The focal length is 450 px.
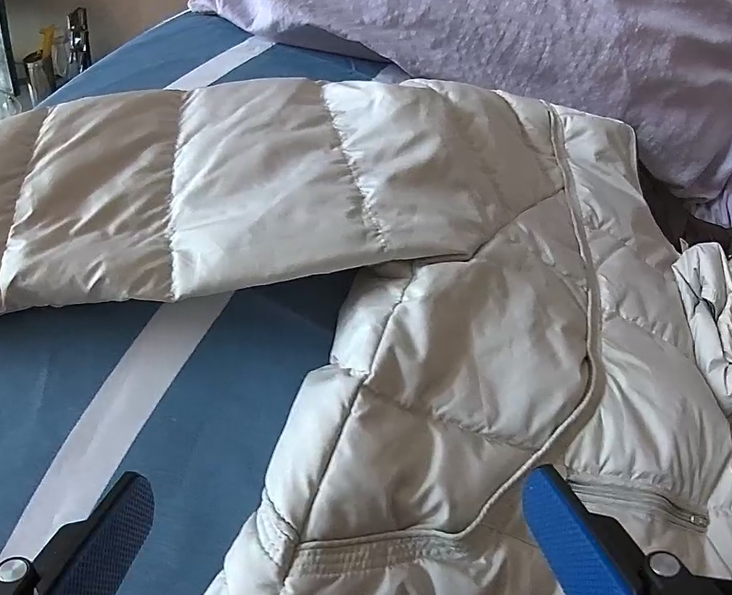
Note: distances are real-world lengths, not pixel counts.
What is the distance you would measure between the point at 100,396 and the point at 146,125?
0.159 m

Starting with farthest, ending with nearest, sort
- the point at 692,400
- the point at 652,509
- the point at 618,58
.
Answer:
the point at 618,58 > the point at 692,400 > the point at 652,509

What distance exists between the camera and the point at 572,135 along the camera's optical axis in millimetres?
324

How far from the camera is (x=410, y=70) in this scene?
1.146 feet

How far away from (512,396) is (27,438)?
21.2cm

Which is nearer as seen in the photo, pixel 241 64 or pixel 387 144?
pixel 387 144

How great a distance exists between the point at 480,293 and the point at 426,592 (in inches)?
4.94

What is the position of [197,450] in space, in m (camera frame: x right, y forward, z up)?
(-0.070, 0.168, -0.063)

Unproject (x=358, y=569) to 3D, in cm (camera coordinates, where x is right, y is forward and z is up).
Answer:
(-0.2, 12.3, -8.6)

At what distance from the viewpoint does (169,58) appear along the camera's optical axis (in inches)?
12.46

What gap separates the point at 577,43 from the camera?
1.005 ft

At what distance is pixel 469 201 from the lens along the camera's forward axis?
22.2 centimetres

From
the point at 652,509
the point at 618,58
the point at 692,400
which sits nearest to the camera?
the point at 652,509

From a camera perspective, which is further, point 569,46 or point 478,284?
point 569,46

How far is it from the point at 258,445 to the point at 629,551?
147 mm

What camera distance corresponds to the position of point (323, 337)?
0.211m

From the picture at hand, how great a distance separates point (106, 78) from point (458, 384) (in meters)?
0.346

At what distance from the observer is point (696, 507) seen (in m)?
0.167

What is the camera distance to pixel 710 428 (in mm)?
183

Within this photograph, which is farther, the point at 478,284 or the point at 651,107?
the point at 651,107

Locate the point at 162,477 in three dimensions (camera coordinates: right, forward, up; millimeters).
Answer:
(-83, 158, -72)

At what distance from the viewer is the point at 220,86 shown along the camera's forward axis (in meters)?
0.259

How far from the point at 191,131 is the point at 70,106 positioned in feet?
0.289
